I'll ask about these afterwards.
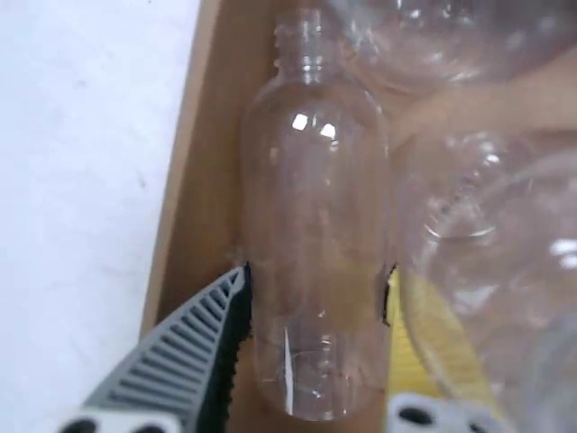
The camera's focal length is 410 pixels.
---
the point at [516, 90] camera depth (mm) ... 139
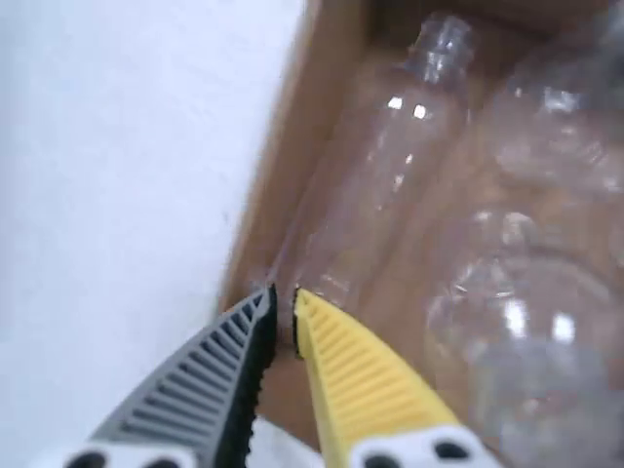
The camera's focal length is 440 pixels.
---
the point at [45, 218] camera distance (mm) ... 244
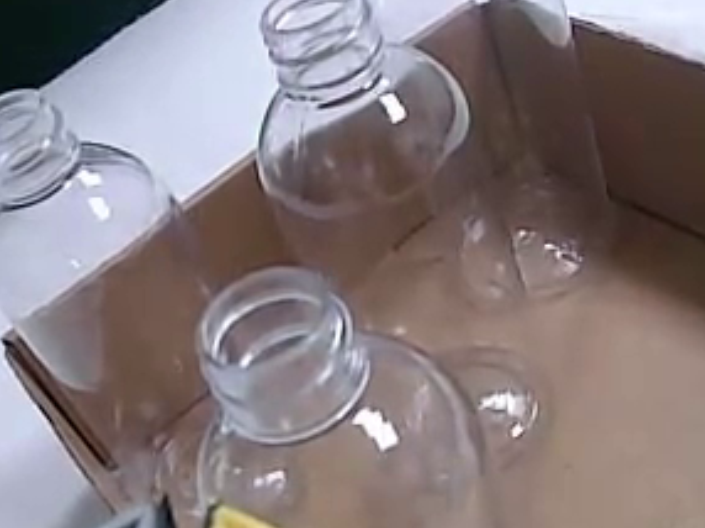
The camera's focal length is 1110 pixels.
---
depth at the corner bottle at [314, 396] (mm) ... 150
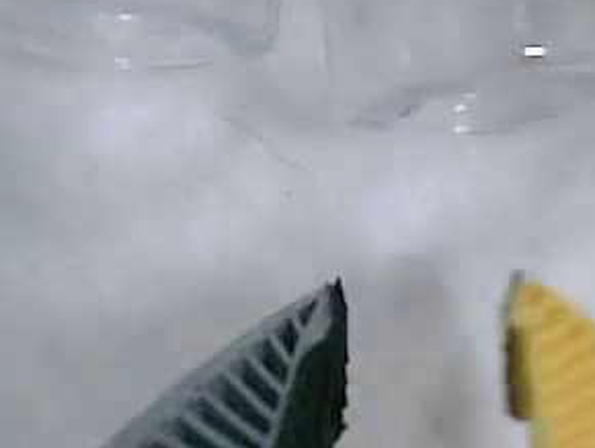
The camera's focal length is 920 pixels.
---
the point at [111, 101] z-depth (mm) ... 193
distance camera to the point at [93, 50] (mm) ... 193
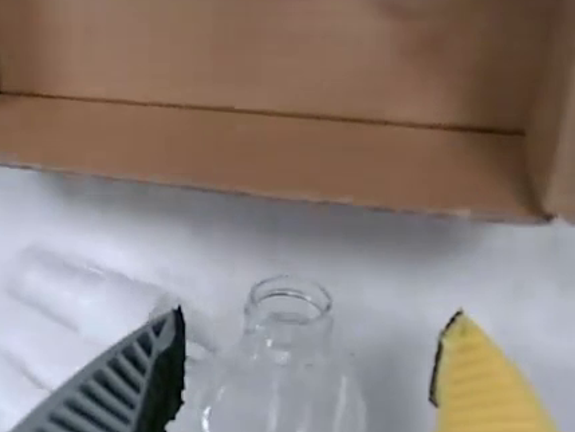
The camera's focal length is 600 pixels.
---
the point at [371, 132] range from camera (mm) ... 157
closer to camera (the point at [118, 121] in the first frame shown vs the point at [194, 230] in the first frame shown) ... point at [194, 230] in the first frame shown
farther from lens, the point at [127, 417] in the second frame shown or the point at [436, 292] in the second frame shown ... point at [436, 292] in the second frame shown
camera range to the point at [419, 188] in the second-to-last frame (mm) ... 180
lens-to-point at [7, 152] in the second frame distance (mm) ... 244
